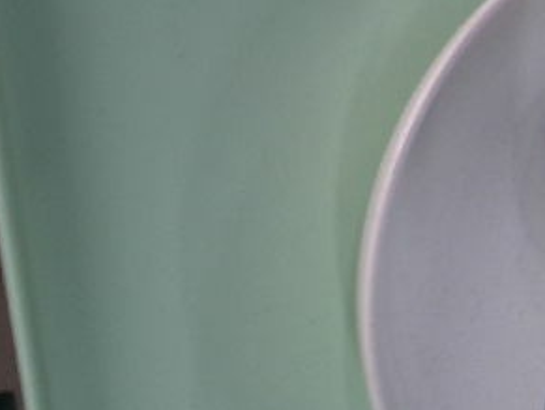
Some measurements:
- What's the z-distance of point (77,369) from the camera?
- 21.0 centimeters
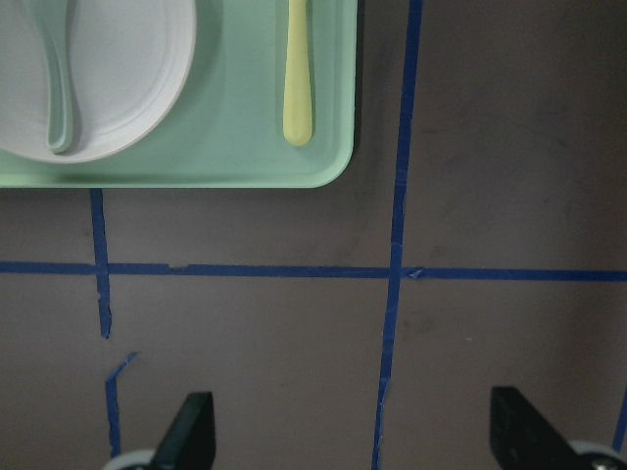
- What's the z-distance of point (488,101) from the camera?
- 35.5 centimeters
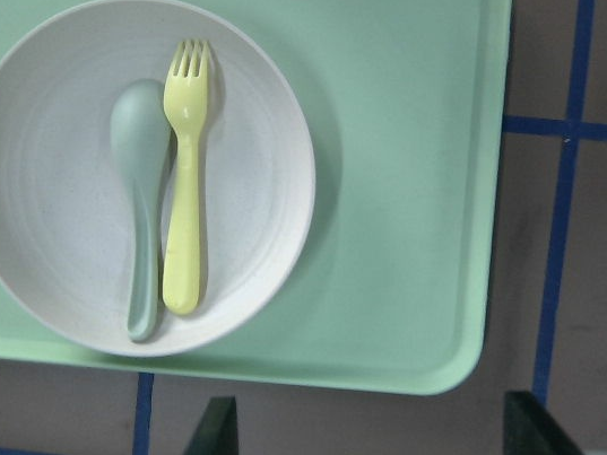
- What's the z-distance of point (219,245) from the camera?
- 31.4 centimeters
